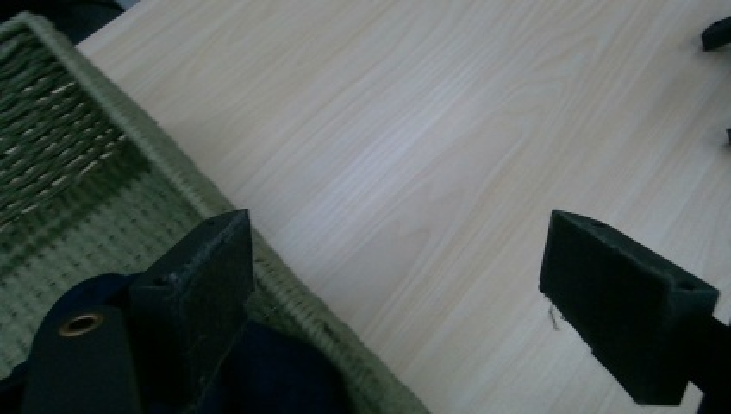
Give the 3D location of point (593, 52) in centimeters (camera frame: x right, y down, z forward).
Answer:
(20.4, -13.6, 32.9)

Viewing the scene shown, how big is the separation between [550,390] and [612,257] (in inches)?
8.00

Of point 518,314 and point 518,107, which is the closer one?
point 518,314

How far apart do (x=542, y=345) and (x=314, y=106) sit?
0.248 metres

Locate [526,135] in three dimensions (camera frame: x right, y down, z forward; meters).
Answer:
(0.131, -0.057, 0.299)

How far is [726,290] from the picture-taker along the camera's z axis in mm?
252

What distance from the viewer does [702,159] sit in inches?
11.32

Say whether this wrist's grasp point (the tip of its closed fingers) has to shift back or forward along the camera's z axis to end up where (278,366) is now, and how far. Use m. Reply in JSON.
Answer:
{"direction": "forward", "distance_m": 0.101}

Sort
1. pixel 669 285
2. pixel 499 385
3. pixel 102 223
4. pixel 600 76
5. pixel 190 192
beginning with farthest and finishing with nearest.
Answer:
pixel 600 76 → pixel 102 223 → pixel 499 385 → pixel 190 192 → pixel 669 285

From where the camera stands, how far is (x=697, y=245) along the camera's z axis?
0.864ft

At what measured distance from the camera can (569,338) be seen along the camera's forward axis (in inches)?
9.60

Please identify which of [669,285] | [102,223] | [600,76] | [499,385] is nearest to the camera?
[669,285]

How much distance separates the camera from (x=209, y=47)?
1.125ft

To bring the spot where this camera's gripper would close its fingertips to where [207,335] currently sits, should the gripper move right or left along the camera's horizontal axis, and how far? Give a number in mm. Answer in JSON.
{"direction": "left", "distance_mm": 41}

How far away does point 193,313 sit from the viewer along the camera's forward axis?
67mm

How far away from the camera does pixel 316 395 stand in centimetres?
20.9

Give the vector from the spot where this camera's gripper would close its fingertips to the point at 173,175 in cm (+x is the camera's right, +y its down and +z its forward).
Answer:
(-10.1, -2.1, 6.3)

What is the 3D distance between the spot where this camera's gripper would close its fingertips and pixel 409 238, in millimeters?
162

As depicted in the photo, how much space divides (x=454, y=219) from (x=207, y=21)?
11.67 inches

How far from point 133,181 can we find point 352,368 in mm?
246

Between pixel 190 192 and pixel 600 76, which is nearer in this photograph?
pixel 190 192

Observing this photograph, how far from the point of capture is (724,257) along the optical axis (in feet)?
0.851

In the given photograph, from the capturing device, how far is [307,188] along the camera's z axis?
0.288 m

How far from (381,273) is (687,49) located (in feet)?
1.101

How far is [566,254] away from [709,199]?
0.928 feet

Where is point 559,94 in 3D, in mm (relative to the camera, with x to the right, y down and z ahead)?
(165, -95, 313)

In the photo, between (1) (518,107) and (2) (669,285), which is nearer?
(2) (669,285)
